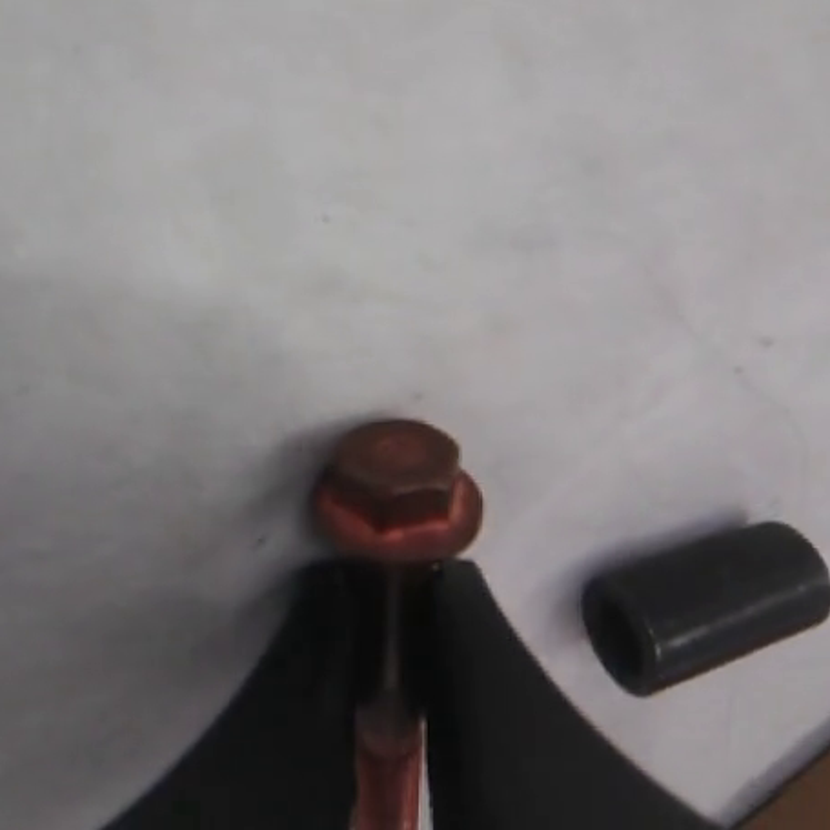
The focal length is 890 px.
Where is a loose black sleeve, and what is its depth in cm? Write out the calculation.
Pixel: (710, 605)
Endpoints: (592, 645), (820, 554)
Apparent span = √((820 - 592)² + (645 - 554)²) = 245 px
Physical span ≈ 4.0 cm
Depth = focal length · physical span / apparent span = 890 · 4.0 / 245 = 14.5 cm
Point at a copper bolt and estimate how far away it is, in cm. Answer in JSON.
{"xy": [394, 488], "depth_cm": 10.1}
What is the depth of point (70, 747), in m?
0.123
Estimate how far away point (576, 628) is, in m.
0.157
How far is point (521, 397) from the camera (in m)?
0.128
